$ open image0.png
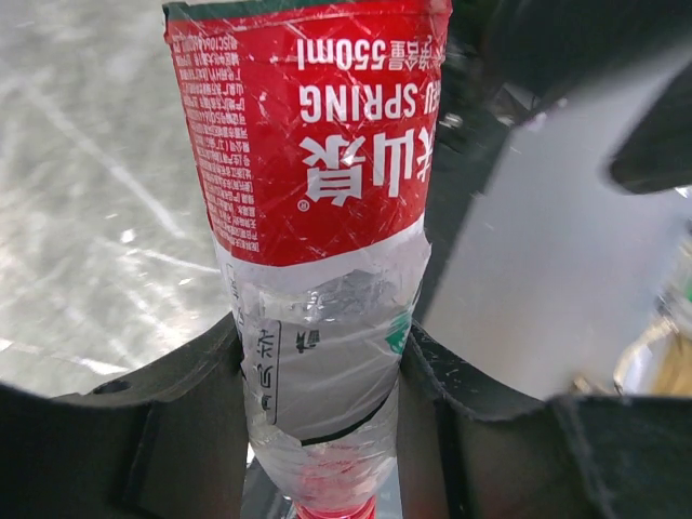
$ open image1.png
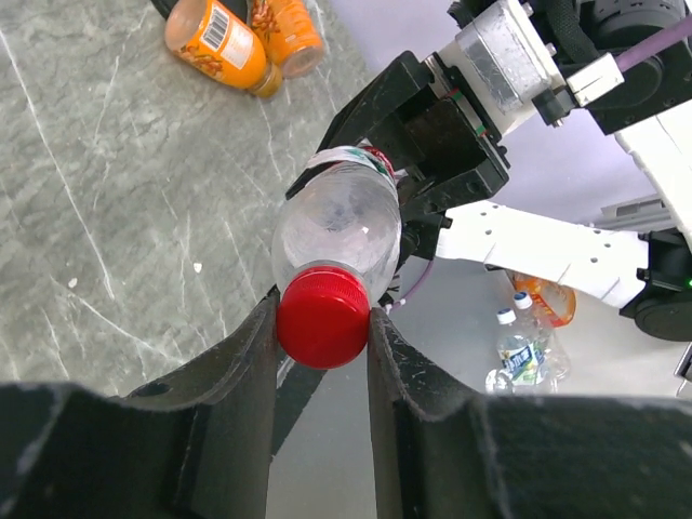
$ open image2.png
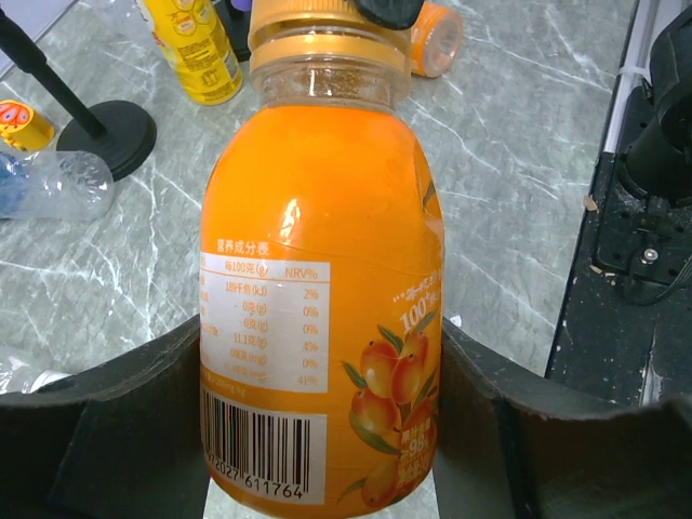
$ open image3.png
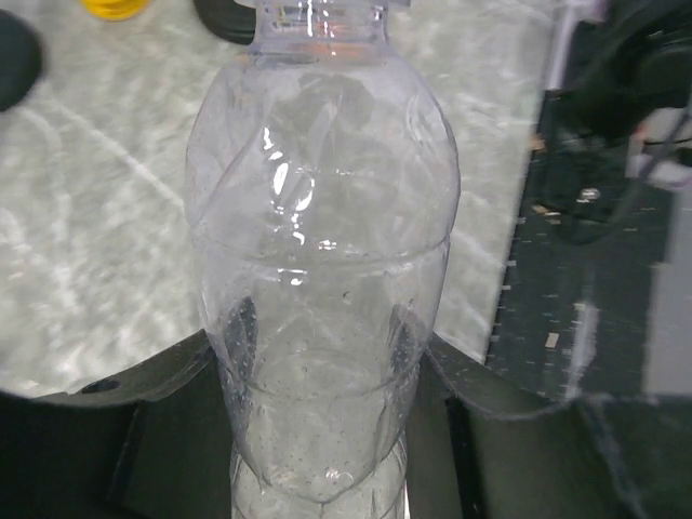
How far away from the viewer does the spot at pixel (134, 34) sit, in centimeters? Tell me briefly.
About 38.9 cm from the camera.
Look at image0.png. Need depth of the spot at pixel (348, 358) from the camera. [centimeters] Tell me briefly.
9.9 cm, roughly.
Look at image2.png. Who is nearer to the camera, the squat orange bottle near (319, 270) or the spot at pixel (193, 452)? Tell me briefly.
The squat orange bottle near (319, 270) is nearer.
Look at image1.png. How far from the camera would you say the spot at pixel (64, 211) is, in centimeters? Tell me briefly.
Its depth is about 34.0 cm.
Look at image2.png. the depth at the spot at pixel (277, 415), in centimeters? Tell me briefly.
Roughly 8.5 cm from the viewpoint.
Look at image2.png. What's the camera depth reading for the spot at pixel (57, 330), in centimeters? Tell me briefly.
Roughly 38.1 cm from the viewpoint.
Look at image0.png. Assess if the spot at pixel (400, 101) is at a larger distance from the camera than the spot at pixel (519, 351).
no
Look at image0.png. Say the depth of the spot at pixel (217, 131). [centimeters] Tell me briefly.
Depth: 7.7 cm.
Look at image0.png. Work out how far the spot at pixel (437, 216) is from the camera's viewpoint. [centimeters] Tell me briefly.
Roughly 37.2 cm.
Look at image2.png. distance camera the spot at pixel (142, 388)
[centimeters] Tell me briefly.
Estimated at 7.9 cm.
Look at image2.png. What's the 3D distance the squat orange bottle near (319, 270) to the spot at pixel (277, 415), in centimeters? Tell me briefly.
Just about 3.1 cm.
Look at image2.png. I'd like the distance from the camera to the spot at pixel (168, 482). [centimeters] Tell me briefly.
Estimated at 9.1 cm.
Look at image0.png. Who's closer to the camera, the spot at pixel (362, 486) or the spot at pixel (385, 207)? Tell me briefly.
the spot at pixel (385, 207)
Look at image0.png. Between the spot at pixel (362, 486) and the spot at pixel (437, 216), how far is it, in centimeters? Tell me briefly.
The distance is about 27.4 cm.
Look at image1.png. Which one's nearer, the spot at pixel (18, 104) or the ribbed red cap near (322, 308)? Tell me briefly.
Looks like the ribbed red cap near (322, 308).
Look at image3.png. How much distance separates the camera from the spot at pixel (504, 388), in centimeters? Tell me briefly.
Somewhere near 7.8 cm.
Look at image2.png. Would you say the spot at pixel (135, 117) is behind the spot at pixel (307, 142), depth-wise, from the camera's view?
yes
